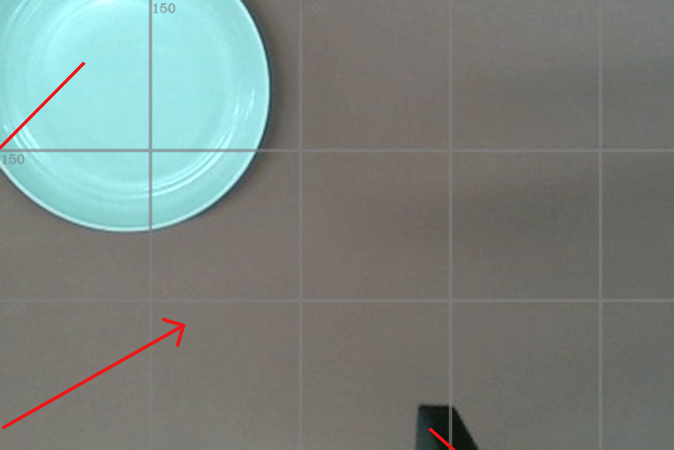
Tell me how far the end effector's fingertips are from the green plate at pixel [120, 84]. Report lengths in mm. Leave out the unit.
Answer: 379
